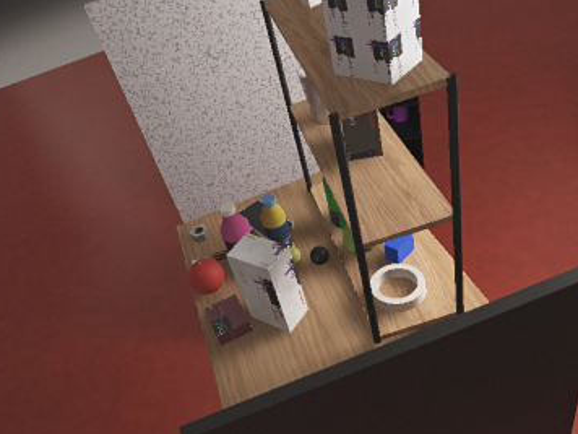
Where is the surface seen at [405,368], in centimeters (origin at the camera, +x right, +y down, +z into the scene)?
(13.7, 18.0, 66.3)

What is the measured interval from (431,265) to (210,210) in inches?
35.17

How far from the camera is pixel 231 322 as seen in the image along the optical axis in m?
1.067

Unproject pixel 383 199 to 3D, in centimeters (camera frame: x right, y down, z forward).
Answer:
(15.3, -2.7, 91.9)

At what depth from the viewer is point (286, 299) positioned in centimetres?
101.5

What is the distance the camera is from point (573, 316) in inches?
27.81

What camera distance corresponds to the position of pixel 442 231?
2.458 metres

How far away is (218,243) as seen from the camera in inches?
51.41

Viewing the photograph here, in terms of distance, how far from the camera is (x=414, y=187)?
0.923m

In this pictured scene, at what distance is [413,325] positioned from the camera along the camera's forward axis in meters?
0.992

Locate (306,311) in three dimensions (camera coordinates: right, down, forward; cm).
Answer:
(3.2, 18.4, 108.3)

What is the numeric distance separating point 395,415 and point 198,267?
21.98 inches

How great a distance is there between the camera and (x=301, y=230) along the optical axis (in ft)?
4.182

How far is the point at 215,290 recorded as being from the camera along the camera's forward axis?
1.155m
